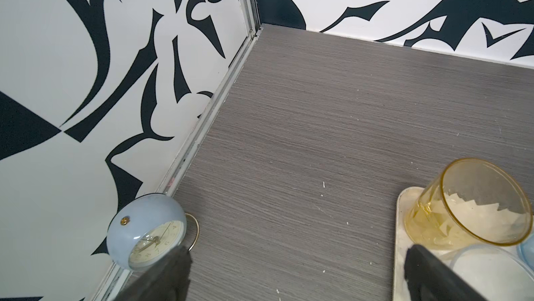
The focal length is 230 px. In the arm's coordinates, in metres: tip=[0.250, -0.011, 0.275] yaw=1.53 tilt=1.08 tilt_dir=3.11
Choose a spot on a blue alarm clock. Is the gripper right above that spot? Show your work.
Blue alarm clock: at (147, 238)
Going straight down, the gripper lands at: (295, 288)
Gap right in the picture ~ -0.179 m
Gap up in the picture ~ 0.047 m
Picture right, in the arm's axes = (cos(yaw), sin(yaw)) = (cos(1.53), sin(1.53)) = (0.041, 0.999)
Picture up, in the arm's axes = (-sin(yaw), cos(yaw)) = (-0.999, 0.041)
Move = gap right * picture right + gap up * picture up = -0.179 * (0.041, 0.999) + 0.047 * (-0.999, 0.041) = (-0.054, -0.177) m
New position = tip + move = (0.250, -0.011) + (-0.054, -0.177) = (0.196, -0.188) m
Length of the move = sqrt((-0.054)**2 + (-0.177)**2) = 0.185 m
Lined up (within 0.02 m)? 0.185 >= 0.02, so no
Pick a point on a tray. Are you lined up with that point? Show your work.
Tray: at (398, 252)
Going straight down, the gripper lands at: (295, 288)
Gap right in the picture ~ 0.147 m
Gap up in the picture ~ 0.039 m
Picture right, in the arm's axes = (cos(yaw), sin(yaw)) = (cos(1.53), sin(1.53)) = (0.041, 0.999)
Picture up, in the arm's axes = (-sin(yaw), cos(yaw)) = (-0.999, 0.041)
Move = gap right * picture right + gap up * picture up = 0.147 * (0.041, 0.999) + 0.039 * (-0.999, 0.041) = (-0.033, 0.148) m
New position = tip + move = (0.250, -0.011) + (-0.033, 0.148) = (0.217, 0.137) m
Length of the move = sqrt((-0.033)**2 + 0.148**2) = 0.152 m
Lined up (within 0.02 m)? 0.152 >= 0.02, so no
